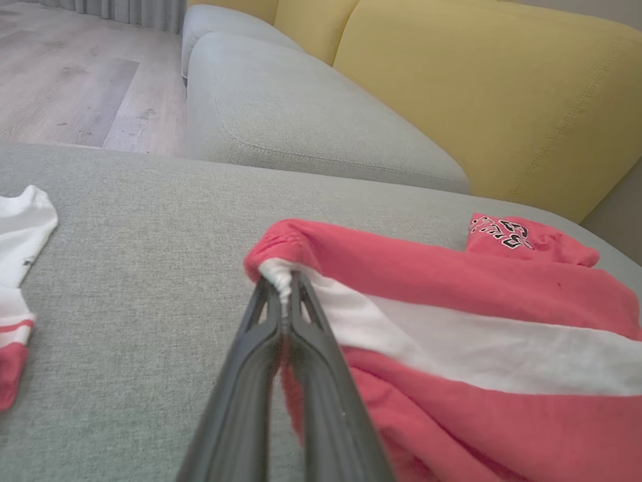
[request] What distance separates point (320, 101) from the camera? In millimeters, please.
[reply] 729 millimeters
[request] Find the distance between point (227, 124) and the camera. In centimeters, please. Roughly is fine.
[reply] 55 centimeters
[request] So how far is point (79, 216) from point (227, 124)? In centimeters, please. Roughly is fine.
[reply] 40 centimeters
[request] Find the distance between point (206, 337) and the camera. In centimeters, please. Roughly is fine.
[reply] 16 centimeters
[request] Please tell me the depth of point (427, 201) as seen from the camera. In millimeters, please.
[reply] 421 millimeters
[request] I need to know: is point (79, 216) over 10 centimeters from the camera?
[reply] yes
